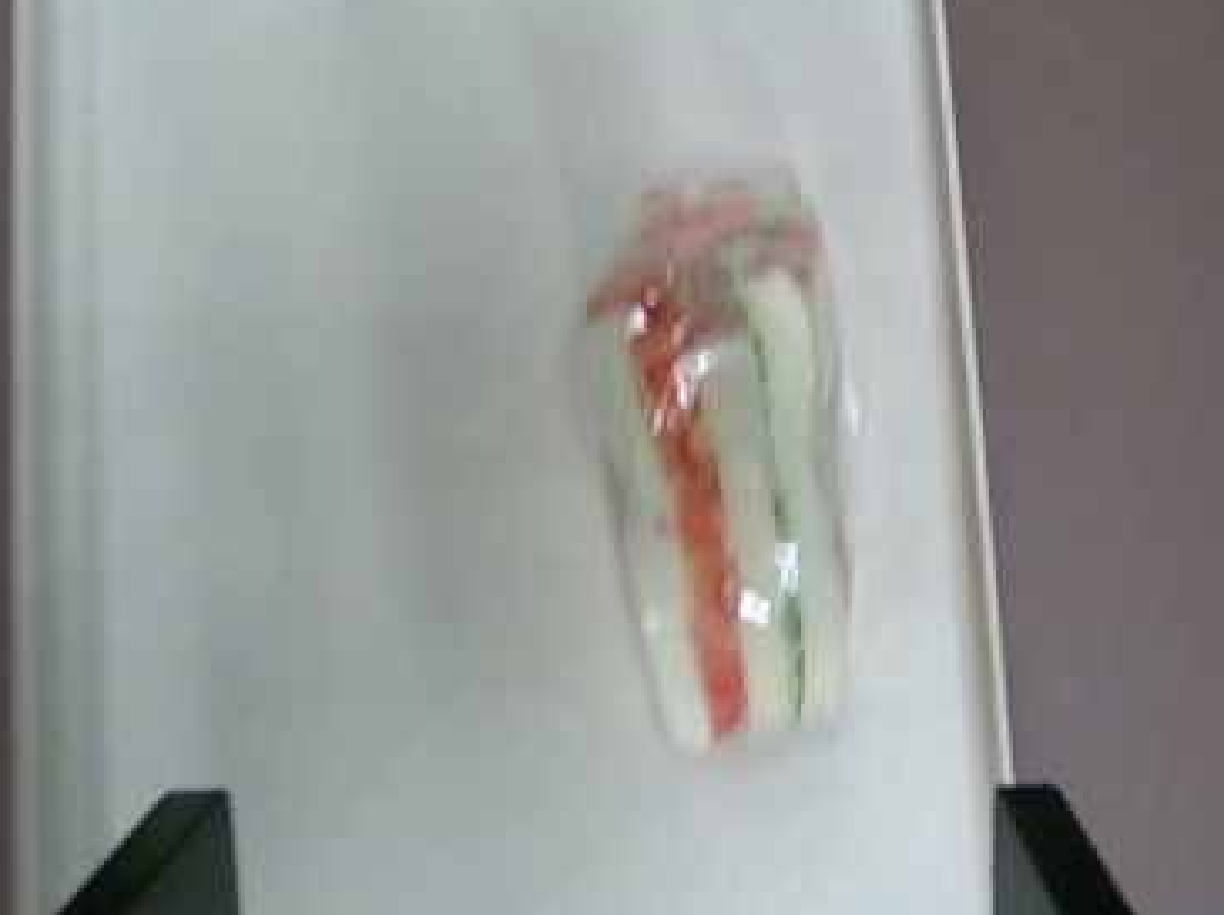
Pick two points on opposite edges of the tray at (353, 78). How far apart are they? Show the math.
Real size: about 27.3 cm
Edge pixels: (18, 513), (979, 464)
Size in pixels = sqrt((979 - 18)^2 + (513 - 464)^2) = 962 px
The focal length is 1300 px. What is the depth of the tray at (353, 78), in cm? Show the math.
Depth = focal length * real size / size in pixels = 1300 * 27.3 / 962 = 36.9 cm
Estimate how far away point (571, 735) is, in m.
0.355
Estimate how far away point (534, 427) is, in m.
0.365
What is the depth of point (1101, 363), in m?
0.361
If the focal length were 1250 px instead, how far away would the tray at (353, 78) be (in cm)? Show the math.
Depth = focal length * real size / size in pixels = 1250 * 27.3 / 962 = 35.5 cm
